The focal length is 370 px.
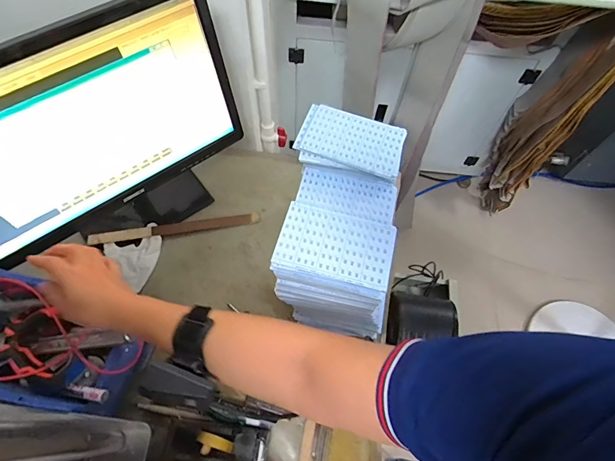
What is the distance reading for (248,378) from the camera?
0.362 m

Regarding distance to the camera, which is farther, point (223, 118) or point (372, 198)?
point (223, 118)

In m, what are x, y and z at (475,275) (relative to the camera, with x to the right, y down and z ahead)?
(0.654, 0.176, 1.429)

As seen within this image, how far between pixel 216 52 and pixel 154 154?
0.188 metres

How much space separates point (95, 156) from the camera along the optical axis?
0.546 metres

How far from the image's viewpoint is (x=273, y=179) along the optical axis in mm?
752

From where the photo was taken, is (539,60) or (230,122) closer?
(230,122)

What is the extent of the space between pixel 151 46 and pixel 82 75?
0.308 feet

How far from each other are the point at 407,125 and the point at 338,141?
0.633m

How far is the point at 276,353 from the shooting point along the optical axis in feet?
1.165

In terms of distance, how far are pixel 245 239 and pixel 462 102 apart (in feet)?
3.230

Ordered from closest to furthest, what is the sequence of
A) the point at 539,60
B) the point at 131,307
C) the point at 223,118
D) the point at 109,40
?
the point at 131,307, the point at 109,40, the point at 223,118, the point at 539,60

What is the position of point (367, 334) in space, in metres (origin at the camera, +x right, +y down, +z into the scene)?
(0.097, 0.168, 0.591)

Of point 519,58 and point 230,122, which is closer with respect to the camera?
point 230,122

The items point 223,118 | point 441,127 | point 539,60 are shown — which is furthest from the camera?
point 441,127

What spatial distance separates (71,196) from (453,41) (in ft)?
2.684

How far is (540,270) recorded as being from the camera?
1.250 meters

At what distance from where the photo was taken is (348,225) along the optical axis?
440 millimetres

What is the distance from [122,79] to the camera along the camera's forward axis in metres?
0.497

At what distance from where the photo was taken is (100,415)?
471 millimetres

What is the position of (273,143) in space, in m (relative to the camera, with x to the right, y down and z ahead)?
(-0.084, -0.218, 0.913)

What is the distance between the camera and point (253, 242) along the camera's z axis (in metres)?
0.676

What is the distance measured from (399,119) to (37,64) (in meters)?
0.861
